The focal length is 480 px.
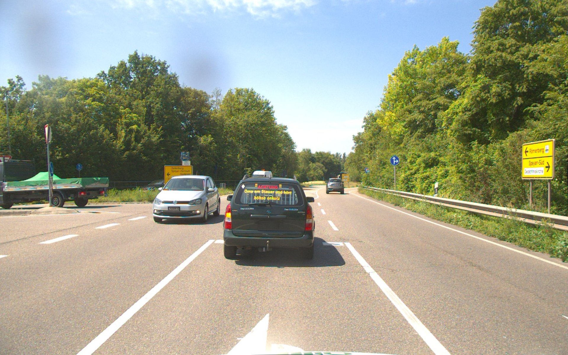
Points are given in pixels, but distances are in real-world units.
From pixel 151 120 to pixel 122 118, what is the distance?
15.6 ft

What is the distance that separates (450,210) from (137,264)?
43.1 feet

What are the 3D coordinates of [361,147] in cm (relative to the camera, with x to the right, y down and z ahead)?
(1042, -373, 6844)

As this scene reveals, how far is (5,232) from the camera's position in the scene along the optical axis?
12.3 metres

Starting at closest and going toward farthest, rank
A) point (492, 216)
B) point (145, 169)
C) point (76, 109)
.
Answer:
point (492, 216), point (76, 109), point (145, 169)

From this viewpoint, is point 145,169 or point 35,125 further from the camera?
point 145,169

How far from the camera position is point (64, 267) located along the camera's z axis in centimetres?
775

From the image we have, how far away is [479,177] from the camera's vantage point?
19811 millimetres

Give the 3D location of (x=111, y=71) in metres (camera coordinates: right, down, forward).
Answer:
(-21.07, -11.71, 56.85)

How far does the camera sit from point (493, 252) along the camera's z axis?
9.85 m

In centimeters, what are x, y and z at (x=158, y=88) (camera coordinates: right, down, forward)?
(-1450, -908, 5313)

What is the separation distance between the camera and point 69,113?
140 feet

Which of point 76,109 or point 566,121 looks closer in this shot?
point 566,121

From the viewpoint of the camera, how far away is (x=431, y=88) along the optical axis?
37.2 m

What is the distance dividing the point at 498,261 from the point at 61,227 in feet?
36.7

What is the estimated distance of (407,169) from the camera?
32.1 meters

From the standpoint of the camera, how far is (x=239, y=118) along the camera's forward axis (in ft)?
242

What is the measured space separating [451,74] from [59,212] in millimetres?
28453

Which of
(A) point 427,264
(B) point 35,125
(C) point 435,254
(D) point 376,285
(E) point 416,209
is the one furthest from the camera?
(B) point 35,125

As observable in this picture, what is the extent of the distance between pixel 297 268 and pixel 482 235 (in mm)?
6950

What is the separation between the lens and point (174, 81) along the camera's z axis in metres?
56.3

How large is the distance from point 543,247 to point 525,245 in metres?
0.66

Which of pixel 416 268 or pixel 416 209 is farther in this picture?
pixel 416 209
